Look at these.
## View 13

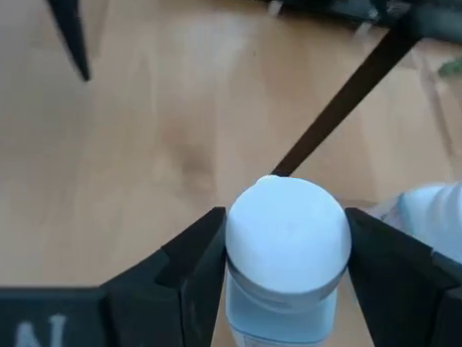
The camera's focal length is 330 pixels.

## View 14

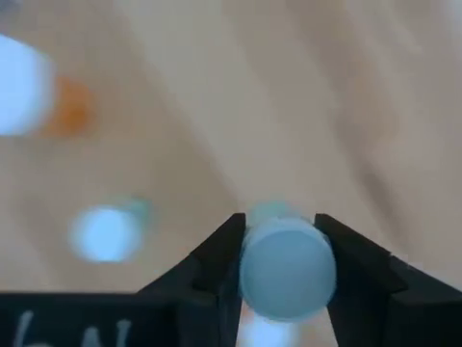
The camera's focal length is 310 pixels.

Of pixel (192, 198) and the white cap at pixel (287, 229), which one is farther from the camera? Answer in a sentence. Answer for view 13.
Of the white cap at pixel (287, 229) and pixel (192, 198), the camera is farther from pixel (192, 198).

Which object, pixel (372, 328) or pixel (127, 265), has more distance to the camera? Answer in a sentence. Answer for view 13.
Of pixel (372, 328) and pixel (127, 265), the one with the larger depth is pixel (127, 265).

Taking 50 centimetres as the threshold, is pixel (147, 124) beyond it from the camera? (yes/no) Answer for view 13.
no

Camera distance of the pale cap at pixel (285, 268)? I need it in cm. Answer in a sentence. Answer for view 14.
The picture puts the pale cap at pixel (285, 268) at a depth of 8.1 centimetres.

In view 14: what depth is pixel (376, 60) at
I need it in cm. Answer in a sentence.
From where the picture was taken, pixel (376, 60) is about 27.2 centimetres away.

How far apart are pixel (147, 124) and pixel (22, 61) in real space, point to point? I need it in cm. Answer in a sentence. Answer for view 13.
Between pixel (147, 124) and pixel (22, 61), the distance is 10.4 centimetres.

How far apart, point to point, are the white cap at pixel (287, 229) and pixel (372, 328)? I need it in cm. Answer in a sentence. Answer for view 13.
Between the white cap at pixel (287, 229) and pixel (372, 328), the distance is 3.5 centimetres.

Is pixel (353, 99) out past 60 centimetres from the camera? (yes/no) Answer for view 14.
no

